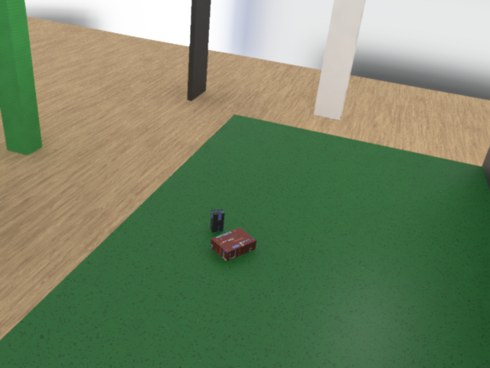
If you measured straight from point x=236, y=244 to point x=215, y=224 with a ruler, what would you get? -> 94 millimeters.
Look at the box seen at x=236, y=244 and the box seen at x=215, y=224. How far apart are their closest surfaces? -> 37 millimeters.
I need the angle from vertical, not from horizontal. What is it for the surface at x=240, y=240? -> 90°.
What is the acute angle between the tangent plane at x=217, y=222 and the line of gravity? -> 0°.
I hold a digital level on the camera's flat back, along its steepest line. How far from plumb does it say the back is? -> 29°.
